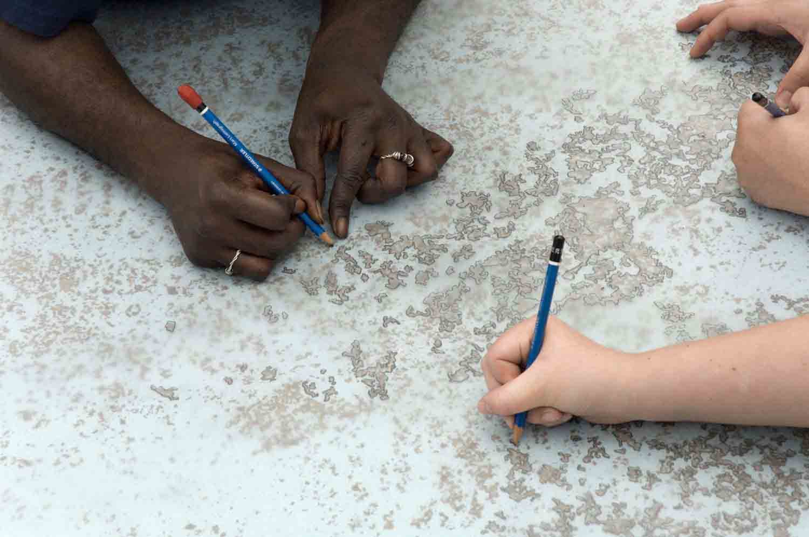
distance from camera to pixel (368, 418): 977 millimeters
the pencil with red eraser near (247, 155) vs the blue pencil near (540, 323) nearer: the blue pencil
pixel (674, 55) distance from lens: 1189 millimeters
